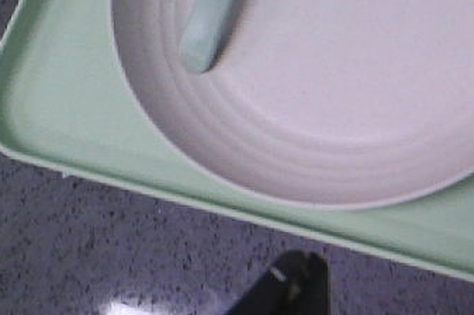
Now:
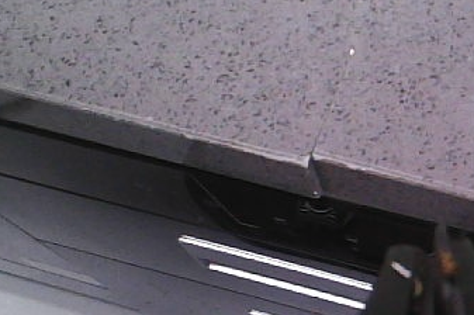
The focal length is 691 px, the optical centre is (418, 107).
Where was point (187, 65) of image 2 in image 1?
out of view
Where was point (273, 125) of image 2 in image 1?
out of view
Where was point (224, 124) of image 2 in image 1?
out of view
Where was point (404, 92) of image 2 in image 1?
out of view
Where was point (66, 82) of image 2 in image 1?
out of view
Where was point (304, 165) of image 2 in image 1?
out of view
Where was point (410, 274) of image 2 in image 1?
on the gripper
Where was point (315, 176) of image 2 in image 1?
out of view
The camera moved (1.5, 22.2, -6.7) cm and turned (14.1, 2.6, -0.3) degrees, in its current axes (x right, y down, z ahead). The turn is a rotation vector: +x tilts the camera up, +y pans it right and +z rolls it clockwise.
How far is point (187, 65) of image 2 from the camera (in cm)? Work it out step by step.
Match in image 1: out of view, so can't triangulate
Estimated depth: about 32.6 cm
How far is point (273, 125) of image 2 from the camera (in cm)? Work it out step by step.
Match in image 1: out of view, so can't triangulate
Estimated depth: about 30.9 cm
